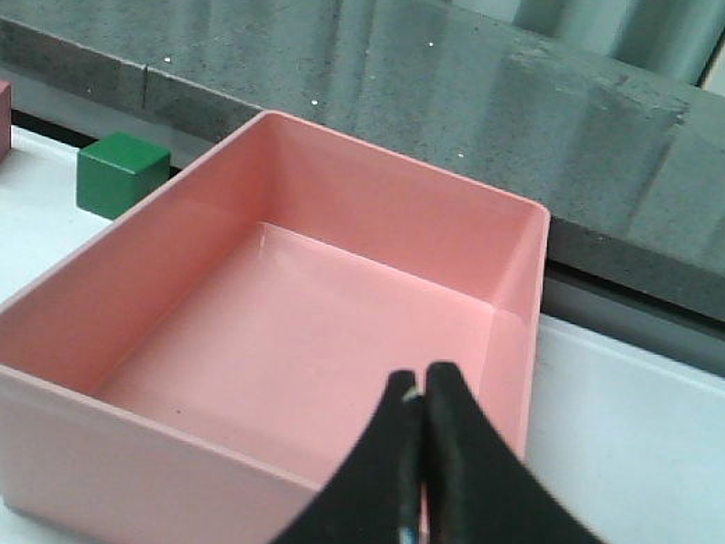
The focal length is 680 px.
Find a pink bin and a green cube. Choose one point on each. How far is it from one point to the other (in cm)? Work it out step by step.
Pink bin: at (180, 383), depth ≈ 40.7 cm
Green cube: at (121, 167), depth ≈ 50.9 cm
Gap across the image ≈ 16.0 cm
Depth gap = 50.9 − 40.7 = 10.2 cm
Total distance = √(gap across the image² + depth gap²) = √(16.0² + 10.2²) = 19.0 cm
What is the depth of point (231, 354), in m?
0.438
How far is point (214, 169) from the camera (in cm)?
46.5
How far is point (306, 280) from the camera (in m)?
0.525
